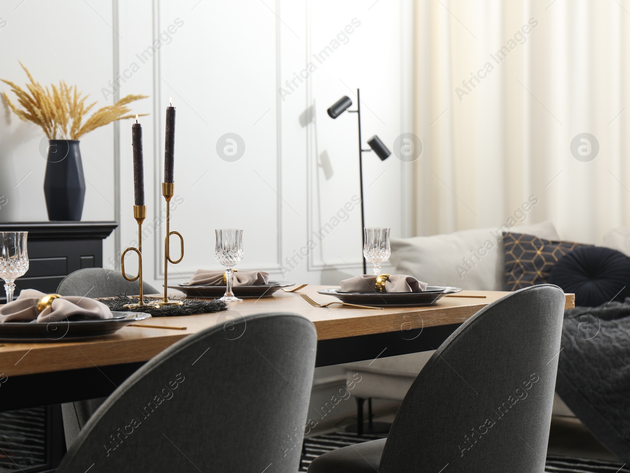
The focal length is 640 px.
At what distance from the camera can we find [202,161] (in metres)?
2.91

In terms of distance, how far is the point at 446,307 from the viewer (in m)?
1.27

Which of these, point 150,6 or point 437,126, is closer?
point 150,6

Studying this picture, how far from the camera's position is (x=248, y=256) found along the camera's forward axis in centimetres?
311

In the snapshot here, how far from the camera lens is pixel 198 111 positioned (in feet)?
9.52

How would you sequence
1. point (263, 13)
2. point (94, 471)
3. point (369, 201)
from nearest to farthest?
point (94, 471), point (263, 13), point (369, 201)

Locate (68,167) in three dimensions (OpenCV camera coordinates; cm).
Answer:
(-84, -23, 220)

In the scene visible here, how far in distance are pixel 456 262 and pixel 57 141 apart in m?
1.90

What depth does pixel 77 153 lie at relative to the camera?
2.24m

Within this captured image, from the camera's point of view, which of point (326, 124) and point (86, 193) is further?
point (326, 124)

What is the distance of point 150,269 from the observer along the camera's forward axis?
2753mm

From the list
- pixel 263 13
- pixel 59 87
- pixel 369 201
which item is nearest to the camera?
pixel 59 87

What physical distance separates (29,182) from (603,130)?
2799 mm

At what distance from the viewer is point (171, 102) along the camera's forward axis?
1.20 metres

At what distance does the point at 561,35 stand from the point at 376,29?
1.05 meters

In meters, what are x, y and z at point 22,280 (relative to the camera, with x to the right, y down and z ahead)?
(-0.88, 0.13, 1.94)

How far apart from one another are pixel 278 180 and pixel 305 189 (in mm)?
191

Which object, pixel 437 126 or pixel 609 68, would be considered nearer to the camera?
pixel 609 68

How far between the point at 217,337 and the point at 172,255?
219cm

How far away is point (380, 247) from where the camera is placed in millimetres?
1620

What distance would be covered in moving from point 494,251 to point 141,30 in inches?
78.1

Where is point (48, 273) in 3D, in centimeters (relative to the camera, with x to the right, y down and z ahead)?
(-84, 12, 202)

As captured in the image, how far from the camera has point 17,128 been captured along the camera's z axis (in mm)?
2328
